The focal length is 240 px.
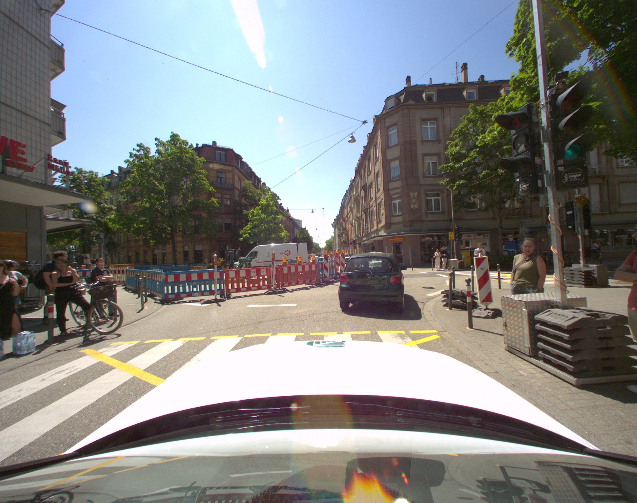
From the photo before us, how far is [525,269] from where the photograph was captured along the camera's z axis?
3872 millimetres

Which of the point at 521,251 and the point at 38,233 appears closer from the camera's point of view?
the point at 521,251

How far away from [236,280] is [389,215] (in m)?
16.7

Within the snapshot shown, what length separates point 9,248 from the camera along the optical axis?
741 centimetres

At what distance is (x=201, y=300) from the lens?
8.68 metres

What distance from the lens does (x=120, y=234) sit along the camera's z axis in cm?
4485

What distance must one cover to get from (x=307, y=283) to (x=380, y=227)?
1751cm

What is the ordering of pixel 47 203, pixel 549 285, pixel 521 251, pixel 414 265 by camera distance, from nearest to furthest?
pixel 549 285 < pixel 521 251 < pixel 47 203 < pixel 414 265

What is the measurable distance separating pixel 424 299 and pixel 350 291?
3089 millimetres

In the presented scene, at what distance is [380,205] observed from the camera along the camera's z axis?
28.2 metres

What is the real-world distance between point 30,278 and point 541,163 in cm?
840

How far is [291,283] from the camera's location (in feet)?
34.8

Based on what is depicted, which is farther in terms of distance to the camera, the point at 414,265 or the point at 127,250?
the point at 127,250

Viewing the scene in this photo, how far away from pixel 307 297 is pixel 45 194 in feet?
27.6

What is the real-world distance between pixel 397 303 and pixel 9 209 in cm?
1195

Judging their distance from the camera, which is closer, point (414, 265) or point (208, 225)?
point (414, 265)

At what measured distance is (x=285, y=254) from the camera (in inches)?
825

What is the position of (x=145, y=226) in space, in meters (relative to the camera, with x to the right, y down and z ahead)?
(-21.33, -2.81, 28.69)

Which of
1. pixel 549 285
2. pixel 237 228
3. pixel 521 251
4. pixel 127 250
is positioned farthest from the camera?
pixel 127 250

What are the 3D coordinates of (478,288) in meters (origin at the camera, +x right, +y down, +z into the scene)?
(3.62, 0.89, 5.56)

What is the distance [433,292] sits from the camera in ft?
28.0

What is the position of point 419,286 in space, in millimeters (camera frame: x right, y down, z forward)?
(4093, 1501, 10078)

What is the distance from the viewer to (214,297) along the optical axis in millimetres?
8675
